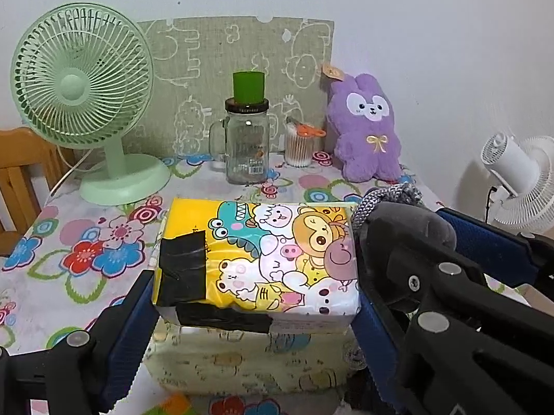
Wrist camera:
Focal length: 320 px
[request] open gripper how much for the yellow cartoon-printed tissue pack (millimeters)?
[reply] The real-world width of the yellow cartoon-printed tissue pack is close to 50 millimeters.
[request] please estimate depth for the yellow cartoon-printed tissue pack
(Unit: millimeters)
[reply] The camera is separated from the yellow cartoon-printed tissue pack by 112 millimeters.
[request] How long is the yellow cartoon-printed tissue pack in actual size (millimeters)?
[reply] End to end, the yellow cartoon-printed tissue pack spans about 73 millimeters.
